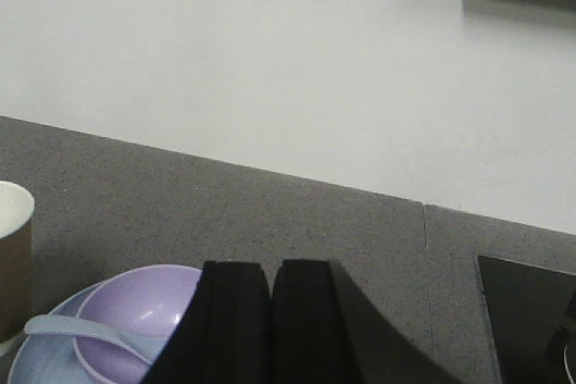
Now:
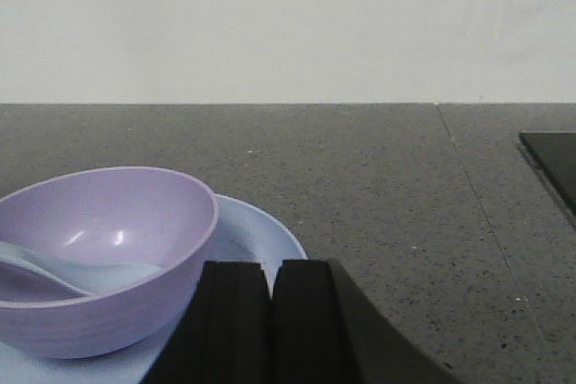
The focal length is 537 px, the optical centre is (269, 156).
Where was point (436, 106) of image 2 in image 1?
[422, 206]
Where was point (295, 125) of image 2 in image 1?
[307, 206]
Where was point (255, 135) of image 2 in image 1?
[275, 211]
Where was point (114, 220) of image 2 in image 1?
[171, 301]
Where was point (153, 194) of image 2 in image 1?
hidden
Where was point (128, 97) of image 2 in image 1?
[176, 146]
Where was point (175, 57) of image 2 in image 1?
[220, 124]
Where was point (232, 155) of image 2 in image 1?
[254, 230]
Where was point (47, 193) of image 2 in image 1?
[130, 278]
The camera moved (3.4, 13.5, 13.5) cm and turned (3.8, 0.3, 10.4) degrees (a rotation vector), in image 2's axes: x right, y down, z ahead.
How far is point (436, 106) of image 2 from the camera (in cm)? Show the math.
Same point in image 1: (422, 206)
Lens distortion: small
Corrected for the turn = (422, 206) rotated by (-3.8, -0.3, -10.4) degrees = (430, 213)
Parallax in y = 213 - 106 = 107 px
Pixels from centre = 213 - 156 = 57 px
Depth = (focal length × move down - pixels from centre × move ahead) / parallax = (537 × 13.5 - 57 × 13.5) / 107 = (7249.5 - 769.5) / 107 = 6480 / 107 = 60.6 cm
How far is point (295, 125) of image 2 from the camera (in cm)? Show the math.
Same point in image 1: (307, 206)
Lens distortion: small
Corrected for the turn = (307, 206) rotated by (-3.8, -0.3, -10.4) degrees = (316, 234)
Parallax in y = 234 - 125 = 109 px
Pixels from centre = 234 - 156 = 78 px
Depth = (focal length × move down - pixels from centre × move ahead) / parallax = (537 × 13.5 - 78 × 13.5) / 109 = (7249.5 - 1053) / 109 = 6196.5 / 109 = 56.8 cm
